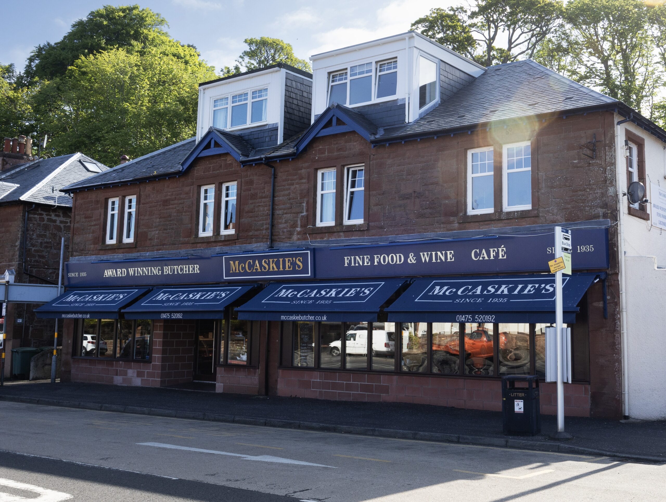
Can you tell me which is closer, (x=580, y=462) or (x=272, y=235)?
(x=580, y=462)

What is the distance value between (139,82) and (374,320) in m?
32.6

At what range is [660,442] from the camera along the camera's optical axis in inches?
460

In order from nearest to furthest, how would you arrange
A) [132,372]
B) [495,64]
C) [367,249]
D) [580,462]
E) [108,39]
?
[580,462] < [367,249] < [132,372] < [495,64] < [108,39]

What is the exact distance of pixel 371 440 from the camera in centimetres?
1255

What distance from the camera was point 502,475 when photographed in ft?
29.5

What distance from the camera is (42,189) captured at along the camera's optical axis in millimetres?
29188

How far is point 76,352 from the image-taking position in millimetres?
25406

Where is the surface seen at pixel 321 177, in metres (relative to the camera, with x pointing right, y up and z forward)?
(-0.34, 2.15, 20.16)

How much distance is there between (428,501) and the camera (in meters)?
7.39

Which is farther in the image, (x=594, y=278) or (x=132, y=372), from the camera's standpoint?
(x=132, y=372)

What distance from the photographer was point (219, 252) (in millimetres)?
21812

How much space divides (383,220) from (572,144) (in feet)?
17.0

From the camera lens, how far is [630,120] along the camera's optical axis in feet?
51.1

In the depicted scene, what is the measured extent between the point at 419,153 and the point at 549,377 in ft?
25.4

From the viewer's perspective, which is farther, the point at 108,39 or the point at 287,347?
the point at 108,39

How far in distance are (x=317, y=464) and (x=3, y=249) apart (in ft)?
76.5

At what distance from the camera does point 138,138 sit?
41.2m

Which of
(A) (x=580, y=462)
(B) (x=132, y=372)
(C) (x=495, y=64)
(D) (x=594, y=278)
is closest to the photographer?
(A) (x=580, y=462)

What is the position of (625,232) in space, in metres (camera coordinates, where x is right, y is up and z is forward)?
(6.45, 0.42, 15.26)

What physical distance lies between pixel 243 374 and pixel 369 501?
44.7 feet

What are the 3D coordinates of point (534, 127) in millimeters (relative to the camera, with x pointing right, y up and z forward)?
(4752, 2898, 16312)

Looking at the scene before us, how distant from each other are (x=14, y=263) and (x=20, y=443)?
61.4ft
